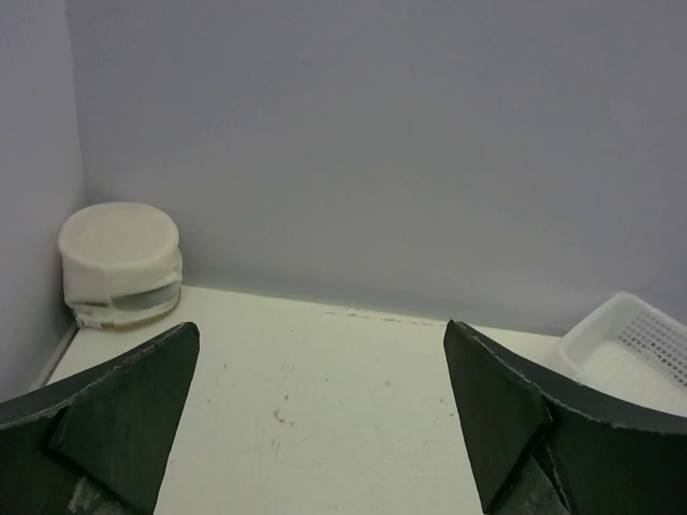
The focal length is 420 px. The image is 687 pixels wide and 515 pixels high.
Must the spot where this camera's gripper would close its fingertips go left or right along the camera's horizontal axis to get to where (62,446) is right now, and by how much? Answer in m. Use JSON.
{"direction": "left", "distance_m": 0.043}

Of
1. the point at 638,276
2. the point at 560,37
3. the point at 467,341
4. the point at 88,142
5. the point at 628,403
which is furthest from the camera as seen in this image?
the point at 638,276

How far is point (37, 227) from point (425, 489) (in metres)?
0.602

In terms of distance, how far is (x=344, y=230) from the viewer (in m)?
0.724

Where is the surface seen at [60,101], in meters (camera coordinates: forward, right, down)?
(0.534, -0.374, -0.206)

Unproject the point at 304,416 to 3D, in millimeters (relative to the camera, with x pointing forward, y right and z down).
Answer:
(578, -64, 216)

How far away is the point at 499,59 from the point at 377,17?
0.178 m

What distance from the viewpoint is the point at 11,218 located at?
0.472 metres

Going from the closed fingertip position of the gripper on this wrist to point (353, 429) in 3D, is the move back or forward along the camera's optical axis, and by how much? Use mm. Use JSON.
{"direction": "forward", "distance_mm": 433}

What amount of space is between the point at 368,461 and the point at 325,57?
0.541 m

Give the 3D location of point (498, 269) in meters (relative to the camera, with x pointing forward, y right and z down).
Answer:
(0.797, 0.283, 0.017)

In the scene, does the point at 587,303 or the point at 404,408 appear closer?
the point at 404,408

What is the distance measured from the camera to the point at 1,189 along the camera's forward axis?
446mm

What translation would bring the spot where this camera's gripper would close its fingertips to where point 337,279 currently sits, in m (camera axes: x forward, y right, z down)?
(0.641, -0.016, 0.010)

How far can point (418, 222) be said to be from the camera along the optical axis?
28.45 inches

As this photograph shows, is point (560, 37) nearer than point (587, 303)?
Yes

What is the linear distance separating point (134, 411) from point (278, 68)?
55.1 cm

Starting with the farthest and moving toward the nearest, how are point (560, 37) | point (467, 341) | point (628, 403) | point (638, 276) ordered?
1. point (638, 276)
2. point (560, 37)
3. point (467, 341)
4. point (628, 403)

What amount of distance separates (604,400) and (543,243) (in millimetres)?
749

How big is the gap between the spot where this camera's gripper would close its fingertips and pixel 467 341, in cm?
4.9

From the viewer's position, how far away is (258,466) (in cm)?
51.0

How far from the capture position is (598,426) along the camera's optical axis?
0.208 ft

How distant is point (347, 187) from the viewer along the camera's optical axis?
2.214 ft

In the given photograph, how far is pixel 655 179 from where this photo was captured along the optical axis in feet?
2.284

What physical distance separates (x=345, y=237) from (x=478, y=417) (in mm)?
625

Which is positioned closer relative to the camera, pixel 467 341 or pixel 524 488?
pixel 524 488

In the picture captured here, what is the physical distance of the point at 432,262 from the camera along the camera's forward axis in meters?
0.777
